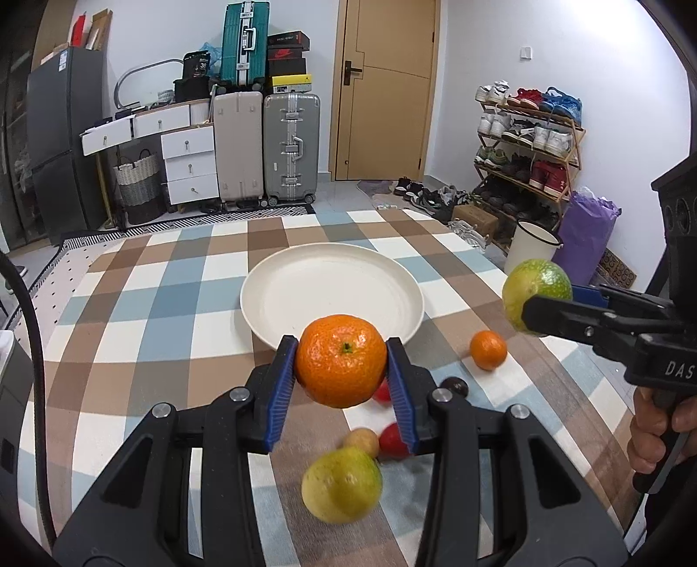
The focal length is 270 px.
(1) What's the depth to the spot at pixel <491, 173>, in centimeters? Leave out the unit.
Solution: 175.7
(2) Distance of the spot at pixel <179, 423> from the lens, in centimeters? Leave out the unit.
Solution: 6.1
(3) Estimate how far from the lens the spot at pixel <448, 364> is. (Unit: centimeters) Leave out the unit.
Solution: 28.0
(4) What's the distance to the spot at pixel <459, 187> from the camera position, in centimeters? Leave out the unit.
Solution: 234.0
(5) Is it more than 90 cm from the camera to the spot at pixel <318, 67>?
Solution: yep
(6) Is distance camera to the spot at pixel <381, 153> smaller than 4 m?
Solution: yep
